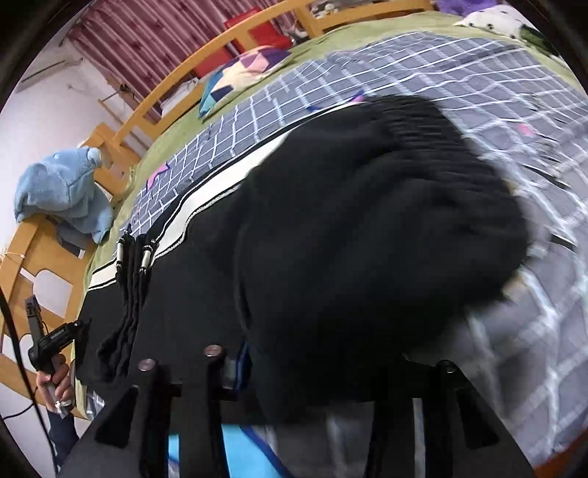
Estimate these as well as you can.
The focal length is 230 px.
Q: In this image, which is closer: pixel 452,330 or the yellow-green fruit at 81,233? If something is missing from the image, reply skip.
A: skip
